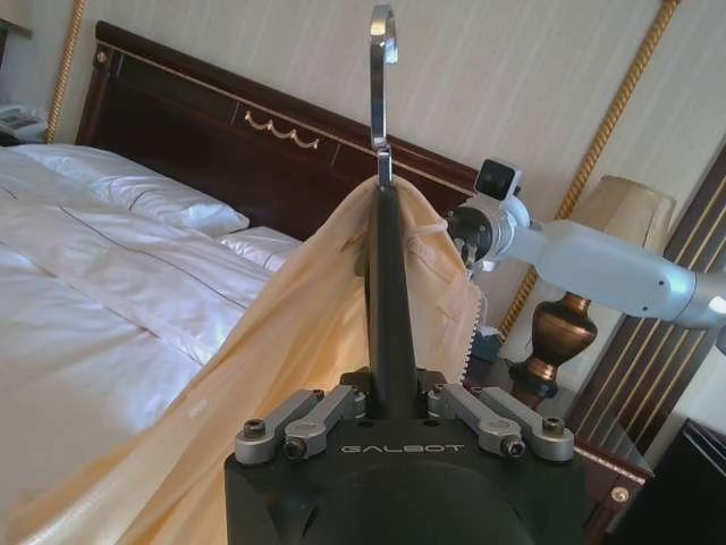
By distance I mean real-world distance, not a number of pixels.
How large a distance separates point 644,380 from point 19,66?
3124 mm

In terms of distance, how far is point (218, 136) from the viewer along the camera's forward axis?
6.309 ft

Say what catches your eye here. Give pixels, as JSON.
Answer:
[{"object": "hanger", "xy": [385, 284]}]

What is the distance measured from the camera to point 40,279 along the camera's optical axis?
2.837 feet

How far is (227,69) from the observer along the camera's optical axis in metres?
1.926

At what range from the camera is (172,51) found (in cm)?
190.1

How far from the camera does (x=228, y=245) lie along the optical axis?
1.467m

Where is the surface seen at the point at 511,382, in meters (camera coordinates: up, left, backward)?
(-0.350, -0.492, -1.503)

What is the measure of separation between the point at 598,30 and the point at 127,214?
169.3cm

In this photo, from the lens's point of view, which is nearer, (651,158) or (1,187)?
(1,187)

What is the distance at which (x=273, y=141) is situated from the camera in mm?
1868

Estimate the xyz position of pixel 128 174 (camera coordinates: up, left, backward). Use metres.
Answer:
(0.410, 0.932, -1.752)

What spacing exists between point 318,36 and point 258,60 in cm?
27.9

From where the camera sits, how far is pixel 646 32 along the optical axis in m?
1.552

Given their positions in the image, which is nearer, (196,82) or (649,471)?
(649,471)

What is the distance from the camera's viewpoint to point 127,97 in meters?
1.994

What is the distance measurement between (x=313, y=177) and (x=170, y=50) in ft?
2.751

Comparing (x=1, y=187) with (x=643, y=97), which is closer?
(x=1, y=187)
